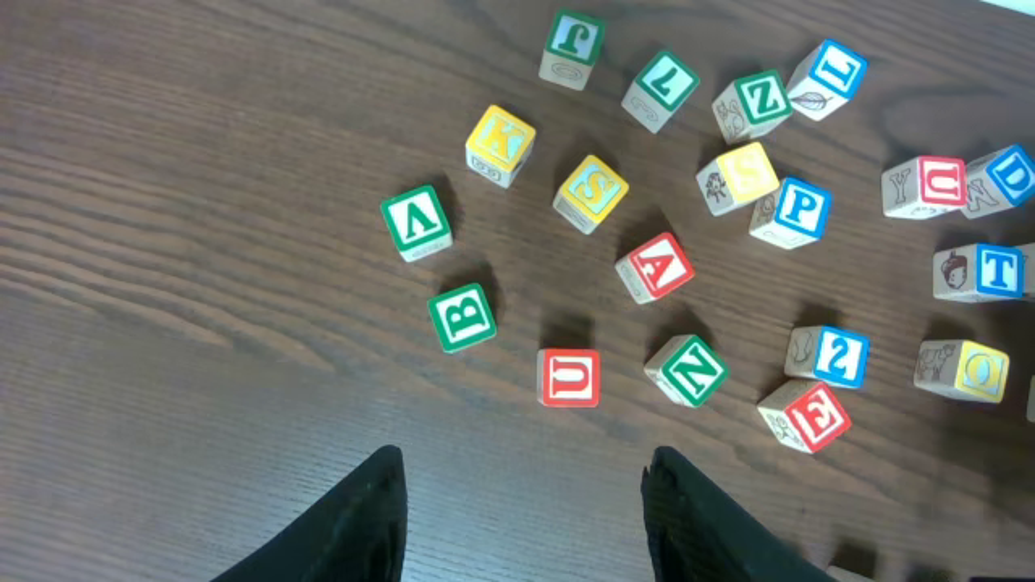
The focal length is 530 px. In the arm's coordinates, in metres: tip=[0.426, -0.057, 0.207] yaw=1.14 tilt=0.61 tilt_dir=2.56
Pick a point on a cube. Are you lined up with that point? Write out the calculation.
Cube: at (502, 138)
Going straight down, the gripper lands at: (480, 404)
Gap right in the picture ≈ 0.008 m
Gap up in the picture ≈ 0.148 m
Picture right, in the arm's axes = (cos(yaw), sin(yaw)) = (cos(1.14), sin(1.14)) = (0.418, 0.909)
Picture up, in the arm's axes = (-sin(yaw), cos(yaw)) = (-0.909, 0.418)
Move = gap right × picture right + gap up × picture up = 0.008 × (0.418, 0.909) + 0.148 × (-0.909, 0.418) = (-0.131, 0.069) m
Target = tip + move = (0.426, -0.057) + (-0.131, 0.069) = (0.295, 0.012) m
Distance to move = √((-0.131)² + 0.069²) = 0.148 m
Lined up (within 0.02 m)? 0.148 ≥ 0.02, so no
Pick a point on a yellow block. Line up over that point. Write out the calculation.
Yellow block: at (594, 188)
Going straight down, the gripper lands at: (480, 404)
Gap right in the picture ≈ 0.060 m
Gap up in the picture ≈ 0.120 m
Picture right, in the arm's axes = (cos(yaw), sin(yaw)) = (cos(1.14), sin(1.14)) = (0.418, 0.909)
Picture up, in the arm's axes = (-sin(yaw), cos(yaw)) = (-0.909, 0.418)
Move = gap right × picture right + gap up × picture up = 0.060 × (0.418, 0.909) + 0.120 × (-0.909, 0.418) = (-0.084, 0.105) m
Target = tip + move = (0.426, -0.057) + (-0.084, 0.105) = (0.342, 0.048) m
Distance to move = √((-0.084)² + 0.105²) = 0.134 m
Lined up before moving (within 0.02 m)? 0.134 ≥ 0.02, so no
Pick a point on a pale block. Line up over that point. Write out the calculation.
Pale block: at (828, 75)
Going straight down, the gripper lands at: (480, 404)
Gap right in the picture ≈ 0.206 m
Gap up in the picture ≈ 0.197 m
Picture right, in the arm's axes = (cos(yaw), sin(yaw)) = (cos(1.14), sin(1.14)) = (0.418, 0.909)
Picture up, in the arm's axes = (-sin(yaw), cos(yaw)) = (-0.909, 0.418)
Move = gap right × picture right + gap up × picture up = 0.206 × (0.418, 0.909) + 0.197 × (-0.909, 0.418) = (-0.093, 0.270) m
Target = tip + move = (0.426, -0.057) + (-0.093, 0.270) = (0.333, 0.213) m
Distance to move = √((-0.093)² + 0.270²) = 0.286 m
Lined up before moving (within 0.02 m)? 0.286 ≥ 0.02, so no
